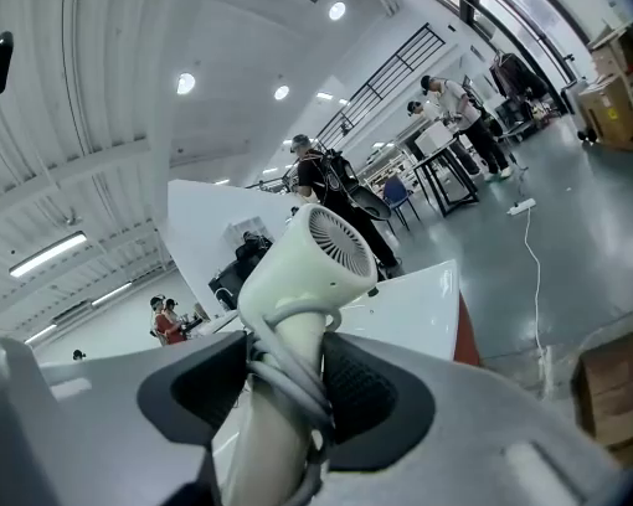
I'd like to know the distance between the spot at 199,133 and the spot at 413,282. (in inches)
Roughly 277.3 inches

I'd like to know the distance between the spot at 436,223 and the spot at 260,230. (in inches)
Roughly 136.1 inches

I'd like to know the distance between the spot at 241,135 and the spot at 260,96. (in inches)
Roughly 71.3 inches

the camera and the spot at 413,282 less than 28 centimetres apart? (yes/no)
No

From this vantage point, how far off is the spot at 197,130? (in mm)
Roughly 4554 millimetres

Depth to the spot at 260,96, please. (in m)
Roughly 4.781 metres

